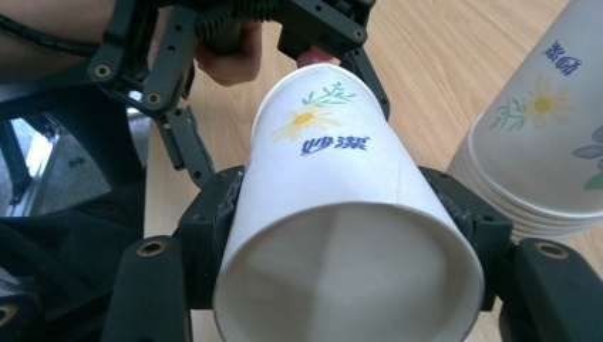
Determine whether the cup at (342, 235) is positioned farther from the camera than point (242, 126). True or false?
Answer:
false
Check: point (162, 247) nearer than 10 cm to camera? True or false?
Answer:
true
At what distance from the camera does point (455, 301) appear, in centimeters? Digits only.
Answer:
7.4
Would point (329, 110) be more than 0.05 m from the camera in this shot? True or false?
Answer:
true
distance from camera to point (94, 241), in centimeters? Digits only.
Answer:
30.9
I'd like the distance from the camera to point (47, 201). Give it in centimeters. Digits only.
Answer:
105.0
